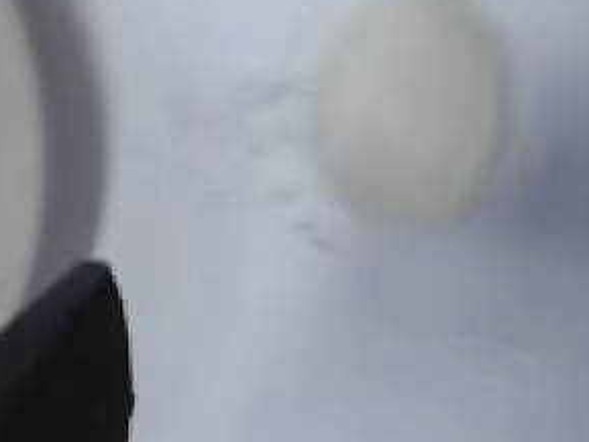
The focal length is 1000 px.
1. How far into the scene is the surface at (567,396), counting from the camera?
274 mm or so.
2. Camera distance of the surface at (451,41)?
I'd say 250 mm.
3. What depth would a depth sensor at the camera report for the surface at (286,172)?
The depth is 267 mm.
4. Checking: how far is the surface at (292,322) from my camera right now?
It's 280 mm away.
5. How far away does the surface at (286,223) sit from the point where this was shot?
Around 271 mm.
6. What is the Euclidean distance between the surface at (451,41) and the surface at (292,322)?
Around 89 mm, point to point.
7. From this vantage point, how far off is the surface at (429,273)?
270 mm from the camera.
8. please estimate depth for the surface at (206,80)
About 263 mm from the camera.
